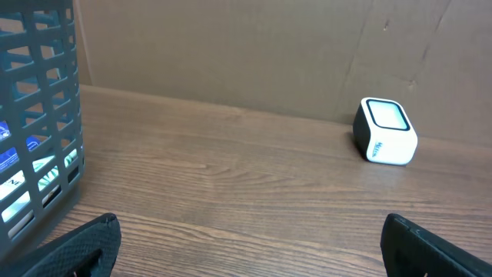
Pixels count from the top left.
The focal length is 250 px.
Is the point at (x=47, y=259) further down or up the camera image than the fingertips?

down

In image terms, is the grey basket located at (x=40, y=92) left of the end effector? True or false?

true

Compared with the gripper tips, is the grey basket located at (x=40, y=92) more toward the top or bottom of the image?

top

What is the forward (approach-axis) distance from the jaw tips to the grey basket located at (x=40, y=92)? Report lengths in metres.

0.127 metres

